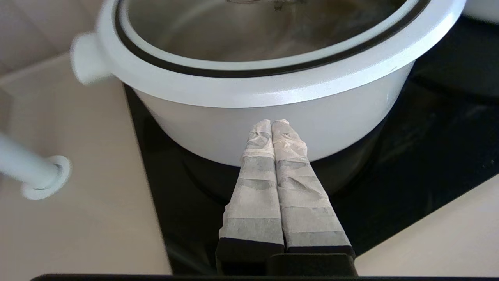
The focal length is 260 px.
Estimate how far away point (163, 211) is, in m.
0.257
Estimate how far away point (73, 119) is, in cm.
35.4
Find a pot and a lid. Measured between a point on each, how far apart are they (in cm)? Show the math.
Pot: at (219, 68), depth ≈ 17.3 cm
Lid: at (181, 41), depth ≈ 36.1 cm
Offset in the image plane ≈ 12.2 cm
Depth offset = 36.1 - 17.3 = 18.8 cm
Distance = √(offset in the image plane² + depth offset²) = √(12.2² + 18.8²) = 22.4 cm
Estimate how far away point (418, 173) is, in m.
0.240
